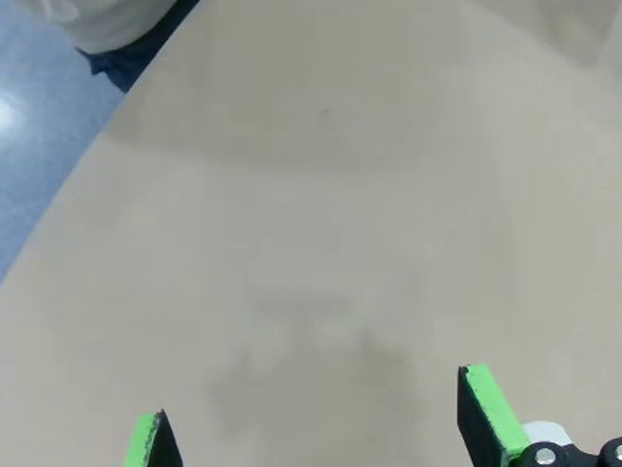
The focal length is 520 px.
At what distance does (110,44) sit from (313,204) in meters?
0.39

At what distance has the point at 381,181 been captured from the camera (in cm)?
47.2

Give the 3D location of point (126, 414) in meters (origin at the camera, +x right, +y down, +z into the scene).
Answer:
(-0.166, 0.165, 0.439)

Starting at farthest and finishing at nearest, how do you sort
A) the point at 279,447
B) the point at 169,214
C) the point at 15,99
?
the point at 15,99 > the point at 169,214 > the point at 279,447

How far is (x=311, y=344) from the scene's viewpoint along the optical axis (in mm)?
447

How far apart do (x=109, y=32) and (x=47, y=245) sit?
12.12 inches

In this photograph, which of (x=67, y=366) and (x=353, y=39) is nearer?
(x=67, y=366)

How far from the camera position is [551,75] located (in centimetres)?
48.7

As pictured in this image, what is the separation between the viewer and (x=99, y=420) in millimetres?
439

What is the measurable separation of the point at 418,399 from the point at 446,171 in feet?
0.68

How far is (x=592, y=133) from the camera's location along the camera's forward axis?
1.556 ft

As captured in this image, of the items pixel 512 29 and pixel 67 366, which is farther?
pixel 512 29

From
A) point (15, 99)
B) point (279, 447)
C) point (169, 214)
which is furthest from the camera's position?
point (15, 99)

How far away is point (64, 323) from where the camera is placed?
0.46 metres

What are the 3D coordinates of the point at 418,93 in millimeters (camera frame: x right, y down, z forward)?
(104, -134, 487)

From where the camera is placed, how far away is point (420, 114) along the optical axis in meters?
0.48

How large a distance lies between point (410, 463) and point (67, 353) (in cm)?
33.0

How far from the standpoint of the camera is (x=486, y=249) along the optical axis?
457 millimetres

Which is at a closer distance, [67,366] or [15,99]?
[67,366]

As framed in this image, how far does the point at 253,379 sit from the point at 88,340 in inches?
6.27

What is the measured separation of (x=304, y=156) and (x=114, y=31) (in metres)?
0.34

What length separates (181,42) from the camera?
50.6 centimetres

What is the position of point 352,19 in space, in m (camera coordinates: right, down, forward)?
(0.044, -0.217, 0.504)
